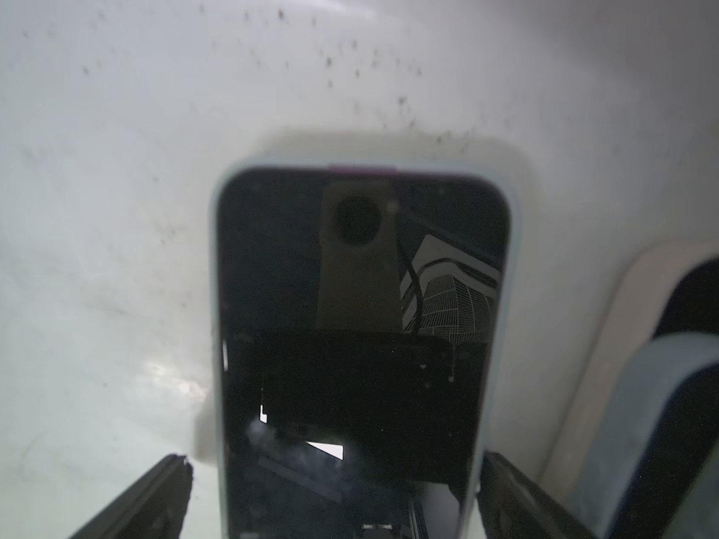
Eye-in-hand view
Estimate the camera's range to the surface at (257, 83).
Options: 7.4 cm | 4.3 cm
7.4 cm
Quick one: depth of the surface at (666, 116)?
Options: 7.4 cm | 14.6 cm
7.4 cm
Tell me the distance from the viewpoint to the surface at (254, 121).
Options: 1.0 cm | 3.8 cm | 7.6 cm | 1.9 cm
7.6 cm
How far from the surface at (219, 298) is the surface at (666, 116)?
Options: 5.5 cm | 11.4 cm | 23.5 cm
11.4 cm
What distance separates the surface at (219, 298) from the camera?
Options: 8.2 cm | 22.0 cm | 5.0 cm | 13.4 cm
8.2 cm
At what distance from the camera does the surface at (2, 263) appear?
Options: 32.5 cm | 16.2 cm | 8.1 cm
8.1 cm
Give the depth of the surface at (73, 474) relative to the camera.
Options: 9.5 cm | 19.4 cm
9.5 cm
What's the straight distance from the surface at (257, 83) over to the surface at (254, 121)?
0.8 cm
